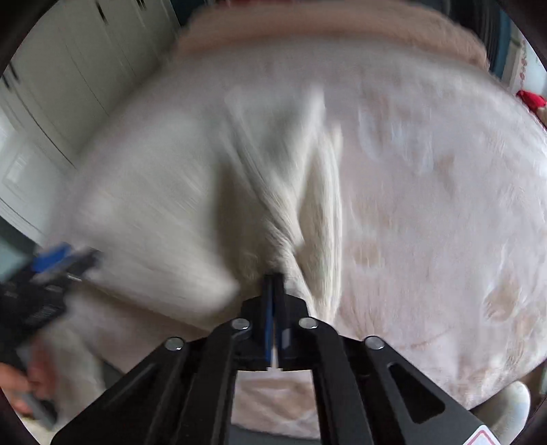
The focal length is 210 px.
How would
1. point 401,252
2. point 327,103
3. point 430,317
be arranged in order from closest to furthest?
point 430,317
point 401,252
point 327,103

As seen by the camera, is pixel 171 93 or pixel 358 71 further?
pixel 171 93

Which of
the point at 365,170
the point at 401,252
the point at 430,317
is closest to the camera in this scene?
the point at 430,317

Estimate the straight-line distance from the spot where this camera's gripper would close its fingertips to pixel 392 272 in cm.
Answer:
12.7

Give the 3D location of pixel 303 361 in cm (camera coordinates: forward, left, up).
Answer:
(6.7, -1.0, -4.8)

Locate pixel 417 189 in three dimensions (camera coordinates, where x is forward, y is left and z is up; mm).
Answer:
(225, -182, 52)

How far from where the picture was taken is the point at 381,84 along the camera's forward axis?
363 mm

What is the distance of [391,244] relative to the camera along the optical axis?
0.655 feet

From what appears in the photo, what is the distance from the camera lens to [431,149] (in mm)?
252

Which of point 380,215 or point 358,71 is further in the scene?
point 358,71

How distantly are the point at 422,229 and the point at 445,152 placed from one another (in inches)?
6.85

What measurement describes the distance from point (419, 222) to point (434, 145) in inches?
6.60

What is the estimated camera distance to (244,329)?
0.251 feet

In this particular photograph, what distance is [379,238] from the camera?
204 mm

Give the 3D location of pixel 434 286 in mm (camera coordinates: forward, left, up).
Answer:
(168, -163, -58)

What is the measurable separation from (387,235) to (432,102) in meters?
0.40

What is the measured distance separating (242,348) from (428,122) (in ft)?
1.45

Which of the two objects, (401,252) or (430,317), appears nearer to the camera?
(430,317)

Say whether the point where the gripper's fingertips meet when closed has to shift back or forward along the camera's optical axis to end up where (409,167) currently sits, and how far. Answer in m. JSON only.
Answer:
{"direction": "forward", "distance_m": 0.114}

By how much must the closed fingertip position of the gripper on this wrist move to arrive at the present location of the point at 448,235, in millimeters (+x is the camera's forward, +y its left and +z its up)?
(59, -202, 31)

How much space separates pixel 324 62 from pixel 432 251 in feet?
1.93

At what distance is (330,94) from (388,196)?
0.27 m

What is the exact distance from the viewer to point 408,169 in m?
0.24

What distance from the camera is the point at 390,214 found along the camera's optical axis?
216 millimetres

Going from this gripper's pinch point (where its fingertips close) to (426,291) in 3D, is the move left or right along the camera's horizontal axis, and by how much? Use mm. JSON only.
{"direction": "right", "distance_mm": 151}

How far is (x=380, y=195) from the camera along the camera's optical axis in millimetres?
230

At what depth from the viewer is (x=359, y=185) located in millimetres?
240
